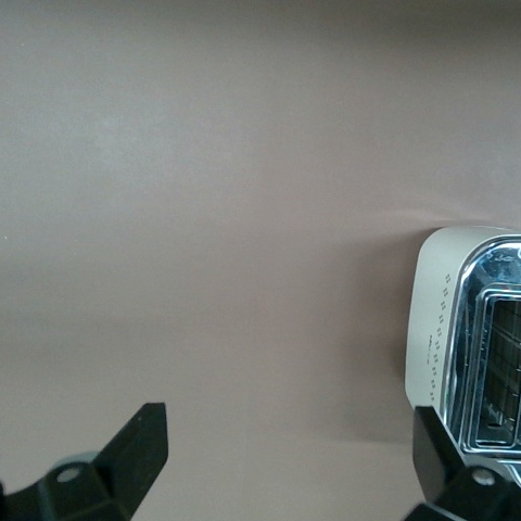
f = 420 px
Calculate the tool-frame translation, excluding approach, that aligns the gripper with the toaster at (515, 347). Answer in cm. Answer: right: 19.1, down: 4.5
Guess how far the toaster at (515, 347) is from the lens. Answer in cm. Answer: 38.5
